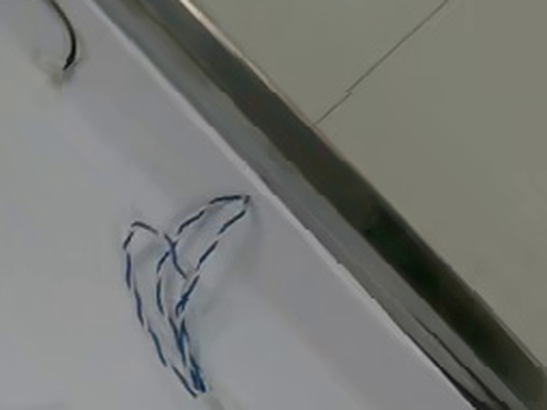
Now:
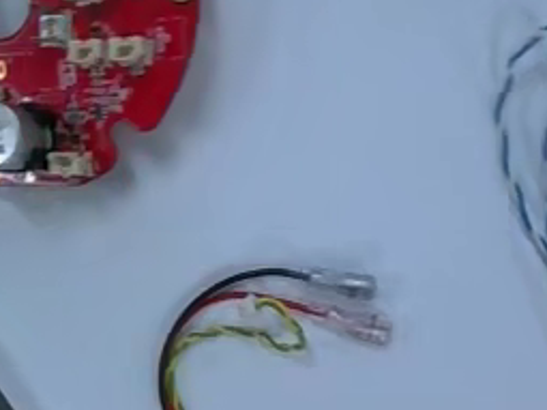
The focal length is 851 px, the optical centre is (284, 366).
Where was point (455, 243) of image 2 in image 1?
[118, 387]
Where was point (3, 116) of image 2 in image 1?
out of view
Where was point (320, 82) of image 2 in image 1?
out of view
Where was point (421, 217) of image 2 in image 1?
[89, 372]
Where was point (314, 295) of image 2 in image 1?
out of view
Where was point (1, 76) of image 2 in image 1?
out of view
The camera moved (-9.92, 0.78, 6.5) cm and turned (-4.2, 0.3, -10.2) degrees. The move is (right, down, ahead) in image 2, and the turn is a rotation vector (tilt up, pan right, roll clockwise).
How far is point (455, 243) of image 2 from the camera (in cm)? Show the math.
Same point in image 1: (118, 387)
Lens distortion: small
With the camera's turn undone = (118, 387) rotated by (4.2, -0.3, 10.2) degrees = (117, 295)
Disparity in x = 117 - 455 = -338 px
Pixels from centre = 117 - 284 = -167 px
Depth = (focal length * move right - pixels from centre * move ahead) / disparity = (851 * (-9.92) - (-167) * 6.5) / (-338) = (-8441.92 - (-1085.5)) / (-338) = -7356.42 / (-338) = 21.8 cm
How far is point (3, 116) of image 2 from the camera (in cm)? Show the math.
Same point in image 1: out of view, so can't triangulate
Estimated depth ≈ 20.0 cm
